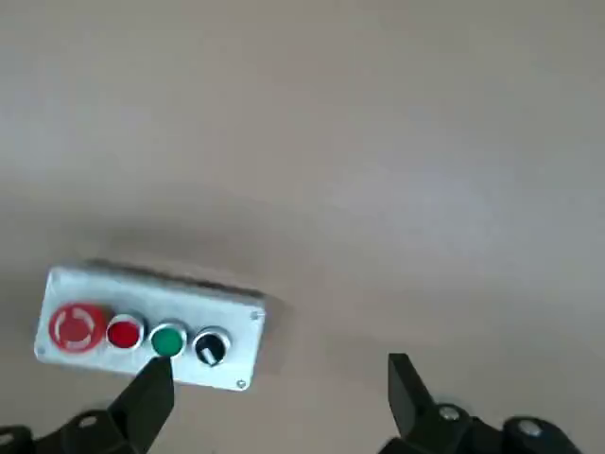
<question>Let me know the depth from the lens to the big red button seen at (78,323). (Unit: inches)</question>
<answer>about 10.4 in</answer>
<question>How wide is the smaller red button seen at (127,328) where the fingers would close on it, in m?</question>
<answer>about 0.027 m</answer>
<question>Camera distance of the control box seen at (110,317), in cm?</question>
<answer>about 28.2 cm</answer>
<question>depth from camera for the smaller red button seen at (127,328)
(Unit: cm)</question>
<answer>about 27.6 cm</answer>
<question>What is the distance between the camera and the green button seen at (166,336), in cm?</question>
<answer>about 27.8 cm</answer>
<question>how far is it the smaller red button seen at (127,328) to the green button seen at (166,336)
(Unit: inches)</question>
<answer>about 1.2 in</answer>
